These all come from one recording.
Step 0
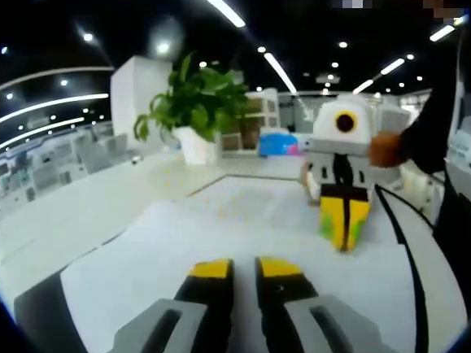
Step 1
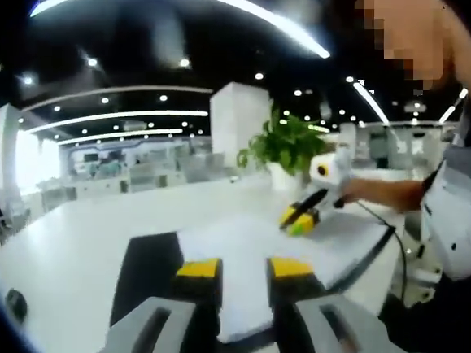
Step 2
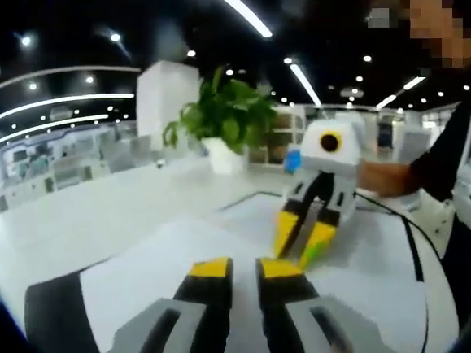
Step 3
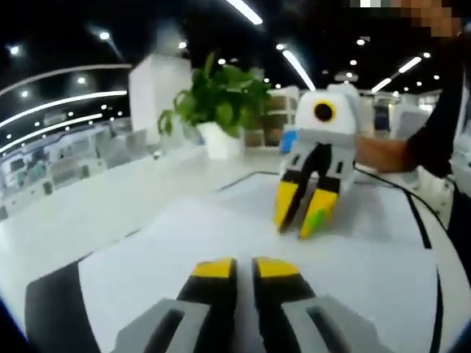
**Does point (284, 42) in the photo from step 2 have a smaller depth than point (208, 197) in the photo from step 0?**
no

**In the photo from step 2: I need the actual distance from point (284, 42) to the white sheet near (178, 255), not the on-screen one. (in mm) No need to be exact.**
about 3545 mm

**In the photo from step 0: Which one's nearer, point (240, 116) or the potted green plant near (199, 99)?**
the potted green plant near (199, 99)

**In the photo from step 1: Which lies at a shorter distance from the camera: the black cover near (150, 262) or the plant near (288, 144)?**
the black cover

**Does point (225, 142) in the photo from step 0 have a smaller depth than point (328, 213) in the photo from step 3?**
no

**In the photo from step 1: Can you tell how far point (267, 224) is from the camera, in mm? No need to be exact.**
about 387 mm

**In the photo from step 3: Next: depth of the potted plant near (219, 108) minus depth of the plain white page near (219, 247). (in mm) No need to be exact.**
about 303 mm

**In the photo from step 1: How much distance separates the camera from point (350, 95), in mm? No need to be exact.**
about 3434 mm

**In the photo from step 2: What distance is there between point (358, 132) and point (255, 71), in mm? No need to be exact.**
about 4354 mm

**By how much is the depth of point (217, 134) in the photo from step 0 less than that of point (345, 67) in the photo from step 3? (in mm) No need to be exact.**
2663 mm

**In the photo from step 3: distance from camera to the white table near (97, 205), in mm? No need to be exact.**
about 291 mm

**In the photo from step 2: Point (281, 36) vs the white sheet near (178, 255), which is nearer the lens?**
the white sheet near (178, 255)

